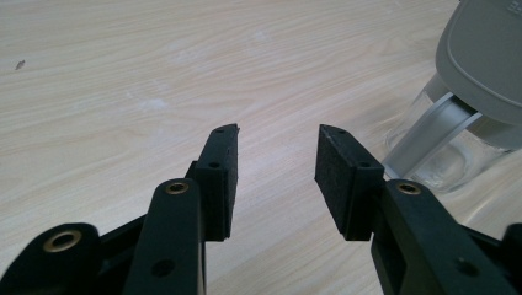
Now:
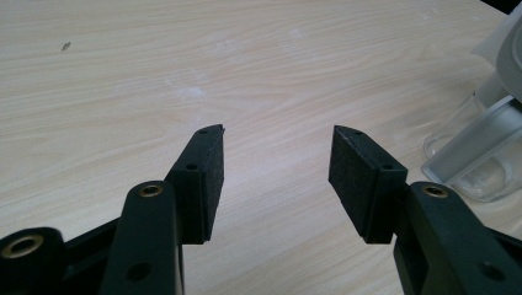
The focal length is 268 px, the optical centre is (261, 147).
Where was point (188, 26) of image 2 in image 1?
[150, 35]
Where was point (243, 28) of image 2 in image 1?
[206, 34]
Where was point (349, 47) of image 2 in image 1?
[313, 46]
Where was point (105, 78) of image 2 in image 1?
[62, 95]
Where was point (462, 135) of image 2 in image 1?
[412, 132]
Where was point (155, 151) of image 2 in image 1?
[116, 168]
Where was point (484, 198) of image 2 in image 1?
[443, 189]
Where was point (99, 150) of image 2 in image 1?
[57, 172]
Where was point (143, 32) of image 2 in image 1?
[102, 45]
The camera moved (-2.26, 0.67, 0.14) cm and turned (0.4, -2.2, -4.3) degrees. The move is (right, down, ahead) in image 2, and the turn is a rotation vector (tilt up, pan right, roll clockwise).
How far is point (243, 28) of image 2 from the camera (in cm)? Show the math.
Same point in image 1: (206, 34)
Lens distortion: small
With the camera's turn undone = (206, 34) rotated by (-0.4, 2.2, 4.3) degrees = (225, 34)
Shift in x = 225 - 243 = -18 px
Pixels from centre = 225 - 261 = -36 px
Depth = (focal length · move right - pixels from centre · move ahead) / shift = (268 · (-2.26) - (-36) · 0.14) / (-18) = (-605.68 - (-5.04)) / (-18) = -600.64 / (-18) = 33.4 cm
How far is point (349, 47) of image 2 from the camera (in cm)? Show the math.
Same point in image 1: (313, 46)
Lens distortion: small
With the camera's turn undone = (313, 46) rotated by (-0.4, 2.2, 4.3) degrees = (331, 52)
Shift in x = 331 - 349 = -18 px
Pixels from centre = 331 - 261 = 70 px
Depth = (focal length · move right - pixels from centre · move ahead) / shift = (268 · (-2.26) - 70 · 0.14) / (-18) = (-605.68 - 9.8) / (-18) = -615.48 / (-18) = 34.2 cm
